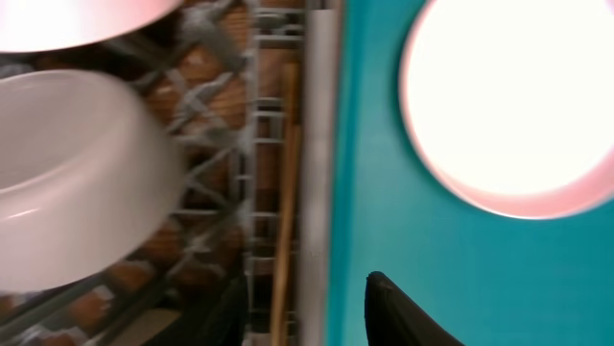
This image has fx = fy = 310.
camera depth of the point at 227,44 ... 22 cm
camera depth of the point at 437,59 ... 23 cm
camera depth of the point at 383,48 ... 23 cm
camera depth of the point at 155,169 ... 16 cm
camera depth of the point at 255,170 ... 23 cm
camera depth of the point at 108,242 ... 14 cm
